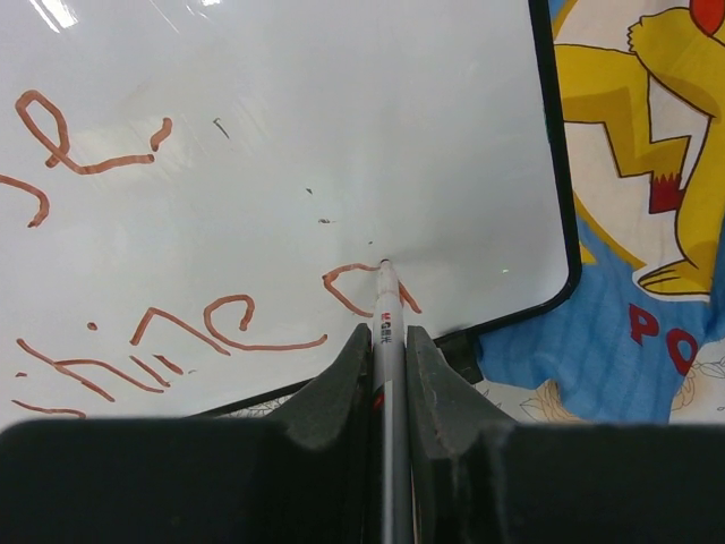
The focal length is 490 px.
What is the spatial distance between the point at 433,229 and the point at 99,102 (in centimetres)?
12.0

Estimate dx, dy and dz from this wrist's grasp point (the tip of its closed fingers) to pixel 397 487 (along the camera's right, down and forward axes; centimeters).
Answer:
(-0.3, 2.1, -5.7)

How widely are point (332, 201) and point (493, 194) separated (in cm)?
6.1

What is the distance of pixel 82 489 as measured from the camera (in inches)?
1.28

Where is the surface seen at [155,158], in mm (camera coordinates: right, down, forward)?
(-69, -38, 168)

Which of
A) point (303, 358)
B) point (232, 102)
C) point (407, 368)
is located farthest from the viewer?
point (303, 358)

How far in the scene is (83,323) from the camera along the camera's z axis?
0.683 feet

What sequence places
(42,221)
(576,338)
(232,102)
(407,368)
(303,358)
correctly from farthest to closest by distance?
1. (303,358)
2. (576,338)
3. (42,221)
4. (232,102)
5. (407,368)

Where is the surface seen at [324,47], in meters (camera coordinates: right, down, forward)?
(-0.011, -0.069, 0.152)

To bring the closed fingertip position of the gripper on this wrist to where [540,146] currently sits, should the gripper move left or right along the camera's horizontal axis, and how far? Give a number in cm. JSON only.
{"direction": "right", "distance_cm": 5.4}

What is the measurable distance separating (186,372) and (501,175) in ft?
0.534

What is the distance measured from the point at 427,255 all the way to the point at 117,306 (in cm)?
12.7

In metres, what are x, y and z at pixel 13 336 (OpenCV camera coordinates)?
(-0.143, 0.026, 0.209)

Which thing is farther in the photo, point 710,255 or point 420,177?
point 710,255

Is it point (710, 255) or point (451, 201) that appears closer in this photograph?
point (451, 201)

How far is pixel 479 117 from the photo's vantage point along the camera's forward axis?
0.167 m

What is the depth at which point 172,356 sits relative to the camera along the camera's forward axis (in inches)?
8.75

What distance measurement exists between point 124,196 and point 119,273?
0.034 metres

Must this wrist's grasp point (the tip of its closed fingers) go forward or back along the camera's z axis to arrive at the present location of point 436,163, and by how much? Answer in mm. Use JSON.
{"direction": "forward", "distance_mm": 27}

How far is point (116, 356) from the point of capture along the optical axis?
220 mm

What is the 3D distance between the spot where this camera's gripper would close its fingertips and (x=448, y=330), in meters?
0.078

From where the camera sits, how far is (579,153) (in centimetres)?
25.6

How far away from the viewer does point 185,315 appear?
20.9cm

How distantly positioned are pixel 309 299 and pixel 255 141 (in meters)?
0.070

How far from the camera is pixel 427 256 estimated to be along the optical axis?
199 millimetres

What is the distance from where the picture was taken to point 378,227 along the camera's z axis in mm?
189

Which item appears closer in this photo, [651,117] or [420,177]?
[420,177]
